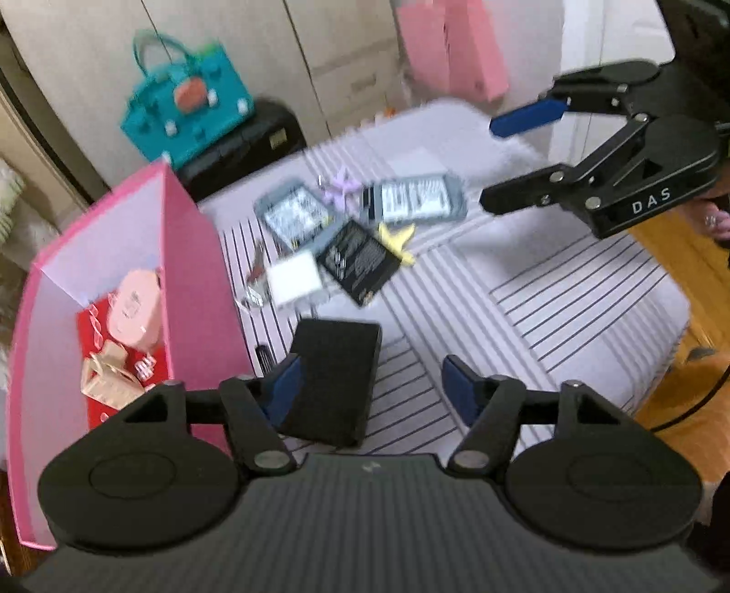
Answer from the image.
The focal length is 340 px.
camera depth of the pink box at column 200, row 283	22.4 cm.
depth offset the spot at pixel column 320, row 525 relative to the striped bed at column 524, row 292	-20.1 cm.
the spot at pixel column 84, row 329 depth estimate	27.8 cm.
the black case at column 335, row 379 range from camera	21.5 cm.
